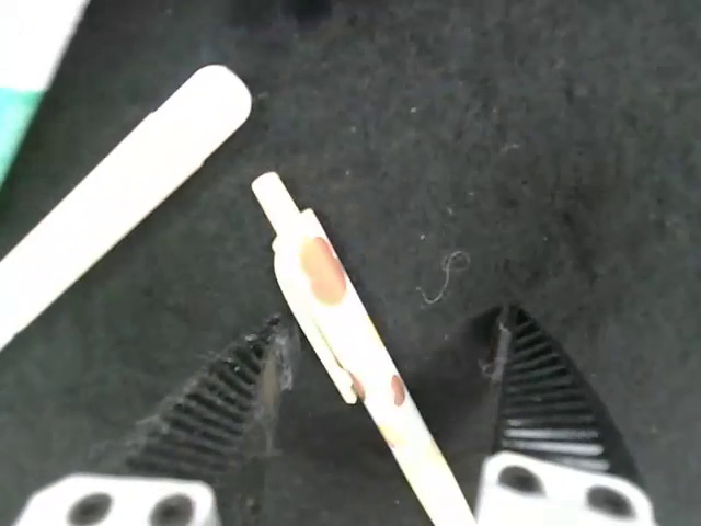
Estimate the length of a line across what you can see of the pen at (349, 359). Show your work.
True span ≈ 1.6 cm
Edges: (327, 371), (382, 342)
Apparent span = √((382 − 327)² + (371 − 342)²) = 62 px
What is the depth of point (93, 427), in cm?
13.1
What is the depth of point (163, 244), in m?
0.11
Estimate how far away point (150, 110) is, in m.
0.10
